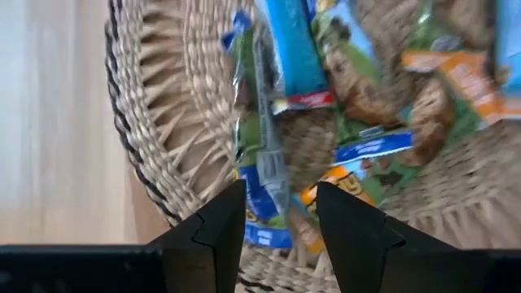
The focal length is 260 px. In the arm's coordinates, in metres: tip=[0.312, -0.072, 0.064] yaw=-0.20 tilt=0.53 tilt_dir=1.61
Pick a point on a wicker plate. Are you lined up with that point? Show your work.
Wicker plate: at (167, 63)
Spot straight below the gripper: (292, 194)
Gap right in the image ≈ -0.091 m
Gap up in the image ≈ 0.097 m
Image right, in the arm's axes = (cos(yaw), sin(yaw)) = (cos(-0.20), sin(-0.20)) = (0.980, -0.199)
Image up, in the arm's axes = (-sin(yaw), cos(yaw)) = (0.199, 0.980)
Move = gap right · image right + gap up · image up = -0.091 · (0.980, -0.199) + 0.097 · (0.199, 0.980) = (-0.070, 0.113) m
Goal = tip + move = (0.312, -0.072) + (-0.070, 0.113) = (0.242, 0.041) m
Length of the move = √((-0.070)² + 0.113²) = 0.133 m
Lined up (within 0.02 m)? 0.133 ≥ 0.02, so no
